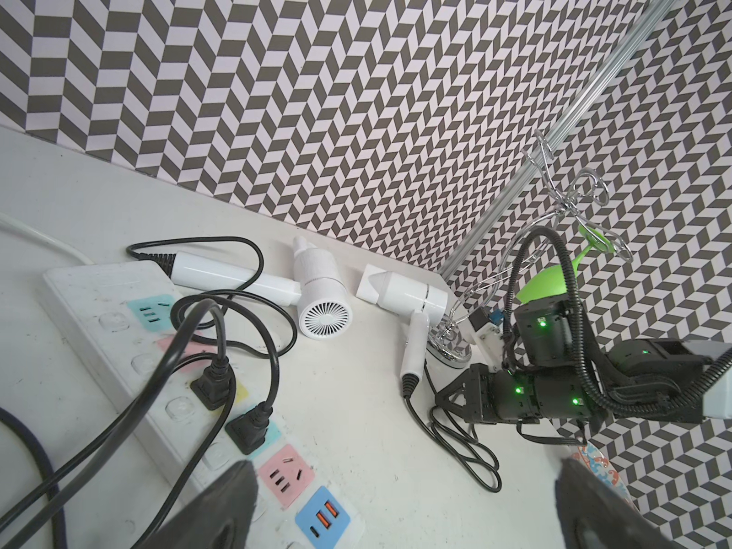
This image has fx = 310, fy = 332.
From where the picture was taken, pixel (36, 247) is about 30.5 cm away.
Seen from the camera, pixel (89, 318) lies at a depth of 25.3 cm.
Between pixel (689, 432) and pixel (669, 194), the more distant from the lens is pixel (669, 194).
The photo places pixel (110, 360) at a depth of 23.8 cm.
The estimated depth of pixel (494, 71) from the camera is 64.4 cm.
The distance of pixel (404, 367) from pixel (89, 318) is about 34.7 cm.
